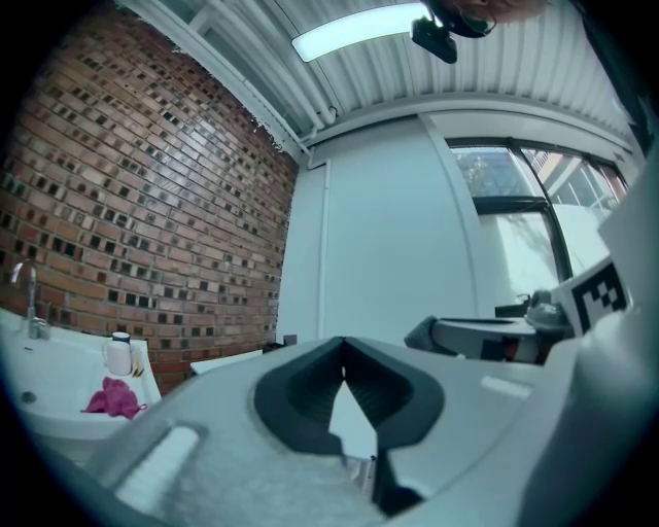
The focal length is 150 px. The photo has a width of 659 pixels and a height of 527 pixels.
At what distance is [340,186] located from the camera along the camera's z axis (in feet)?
3.747

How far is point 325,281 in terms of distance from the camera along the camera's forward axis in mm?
987

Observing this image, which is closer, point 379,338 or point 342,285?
point 379,338

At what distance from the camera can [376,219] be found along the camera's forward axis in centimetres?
94.8

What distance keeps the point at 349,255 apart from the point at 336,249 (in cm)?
10.7

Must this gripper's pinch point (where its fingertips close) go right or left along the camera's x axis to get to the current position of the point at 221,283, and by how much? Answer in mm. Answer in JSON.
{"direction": "left", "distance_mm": 635}

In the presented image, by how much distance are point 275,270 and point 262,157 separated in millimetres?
881

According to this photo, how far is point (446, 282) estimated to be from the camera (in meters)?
0.692

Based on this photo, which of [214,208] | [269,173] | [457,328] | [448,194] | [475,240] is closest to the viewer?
[457,328]

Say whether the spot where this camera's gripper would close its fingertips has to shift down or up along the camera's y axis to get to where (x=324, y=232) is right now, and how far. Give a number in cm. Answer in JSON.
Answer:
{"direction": "up", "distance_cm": 25.4}

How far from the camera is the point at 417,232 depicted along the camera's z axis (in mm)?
819

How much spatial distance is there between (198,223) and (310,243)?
0.713 meters

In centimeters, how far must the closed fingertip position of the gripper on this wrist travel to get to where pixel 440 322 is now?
10.7

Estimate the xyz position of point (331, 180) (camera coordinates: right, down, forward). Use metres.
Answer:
(-0.043, -0.667, 1.204)

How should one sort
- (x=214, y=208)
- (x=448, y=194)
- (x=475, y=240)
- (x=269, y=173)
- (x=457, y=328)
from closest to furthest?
(x=457, y=328) → (x=475, y=240) → (x=214, y=208) → (x=448, y=194) → (x=269, y=173)

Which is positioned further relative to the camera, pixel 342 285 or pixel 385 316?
pixel 342 285

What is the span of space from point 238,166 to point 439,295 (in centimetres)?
141.7

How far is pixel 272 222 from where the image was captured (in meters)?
1.110

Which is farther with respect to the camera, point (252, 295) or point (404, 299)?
point (252, 295)

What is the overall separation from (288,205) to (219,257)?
2.502ft

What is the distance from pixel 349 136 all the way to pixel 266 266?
4.688ft

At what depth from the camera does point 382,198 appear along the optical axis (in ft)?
3.169

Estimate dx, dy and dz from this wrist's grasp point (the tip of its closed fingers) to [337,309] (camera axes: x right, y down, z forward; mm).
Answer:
(-2, 240, 800)

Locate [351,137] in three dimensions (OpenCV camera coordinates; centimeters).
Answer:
(14.8, -119.5, 126.4)

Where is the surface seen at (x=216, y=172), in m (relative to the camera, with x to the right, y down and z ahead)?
(-0.692, -0.513, 0.695)

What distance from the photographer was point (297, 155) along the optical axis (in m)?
1.413

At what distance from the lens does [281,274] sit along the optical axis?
3.815 ft
